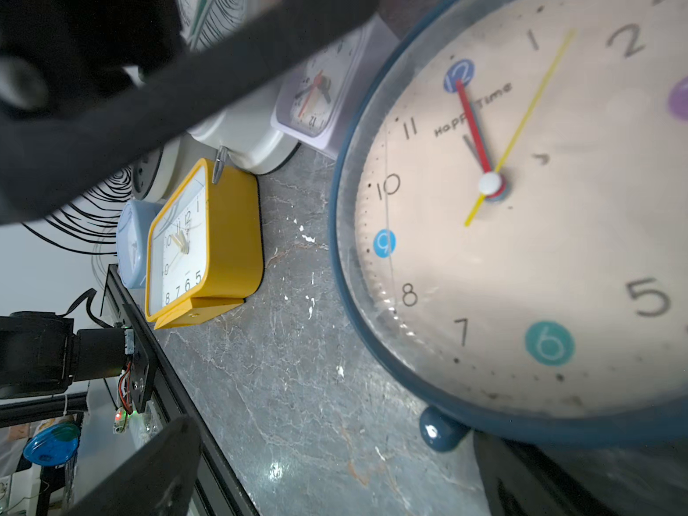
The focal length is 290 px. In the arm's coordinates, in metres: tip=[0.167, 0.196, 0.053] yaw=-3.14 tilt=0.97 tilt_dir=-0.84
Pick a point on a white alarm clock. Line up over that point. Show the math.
White alarm clock: pixel (326, 86)
Where the gripper would land: (412, 403)
Error right in the image ≈ -0.028 m
Error up in the image ≈ 0.146 m
Image right, in the arm's axes = (cos(yaw), sin(yaw)) = (cos(-3.14), sin(-3.14)) = (-1.000, -0.002)
Image up, in the arm's axes = (-sin(yaw), cos(yaw)) = (0.002, -1.000)
Move = error right * image right + error up * image up = -0.028 * (-1.000, -0.002) + 0.146 * (0.002, -1.000) = (0.028, -0.146) m
New position = tip + move = (0.167, 0.196) + (0.028, -0.146) = (0.195, 0.050) m
Distance to move = sqrt(0.028^2 + (-0.146)^2) = 0.149 m
Lined up before moving (within 0.02 m)? 0.149 >= 0.02, so no
